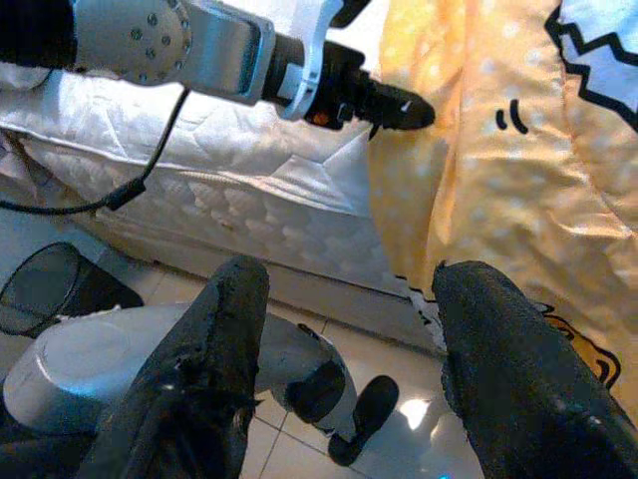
Operator: How much farther off is the point at (94, 275) than the point at (106, 357)?
Robot: Roughly 766 millimeters.
Operator: How much farther off is the point at (107, 25) than the point at (484, 421)?
Robot: Roughly 125 millimeters.
Operator: Measure the straight-line distance from the point at (484, 421) to the blanket at (497, 180).
Robot: My estimate is 256 millimeters.
Operator: depth of the point at (475, 188)
Robot: About 309 millimeters from the camera.
Operator: Depth to the blanket at (497, 180), please.
Robot: It's about 296 millimeters away.
Operator: The point at (357, 103) — depth?
Robot: Depth: 294 millimeters.
